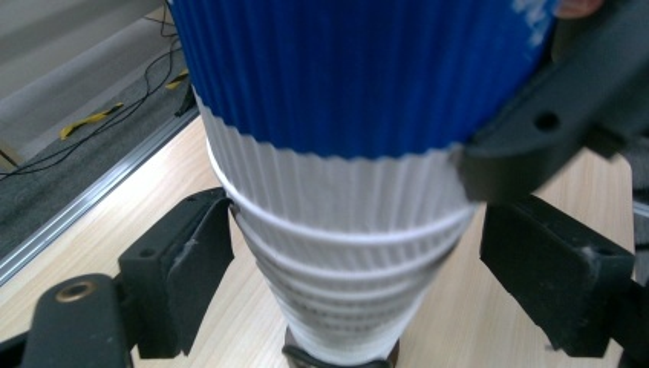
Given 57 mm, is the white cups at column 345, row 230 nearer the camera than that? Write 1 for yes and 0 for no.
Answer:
0
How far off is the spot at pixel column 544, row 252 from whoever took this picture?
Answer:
approx. 65 mm
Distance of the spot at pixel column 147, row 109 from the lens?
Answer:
approx. 1524 mm
